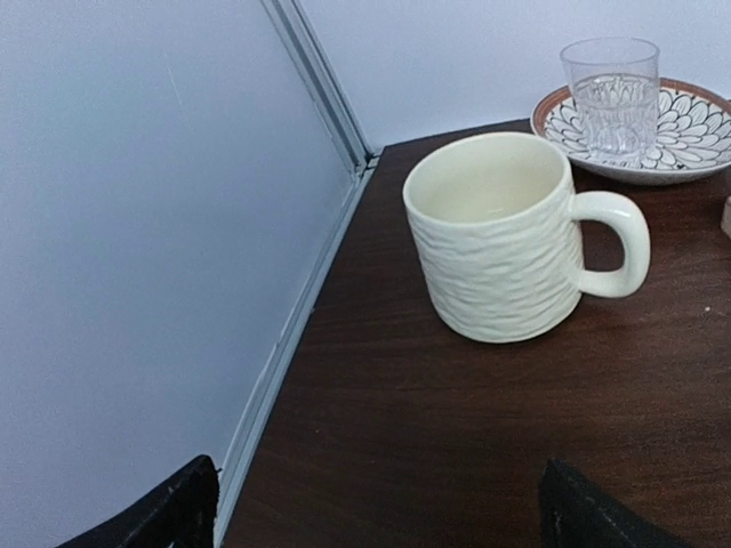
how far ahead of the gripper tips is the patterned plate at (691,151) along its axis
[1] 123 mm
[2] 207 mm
2
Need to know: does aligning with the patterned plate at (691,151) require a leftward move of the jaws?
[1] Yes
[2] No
2
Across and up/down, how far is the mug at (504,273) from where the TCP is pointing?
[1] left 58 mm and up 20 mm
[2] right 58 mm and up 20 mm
2
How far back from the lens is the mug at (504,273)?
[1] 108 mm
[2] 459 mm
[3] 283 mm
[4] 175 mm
4
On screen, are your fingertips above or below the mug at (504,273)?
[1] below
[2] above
1
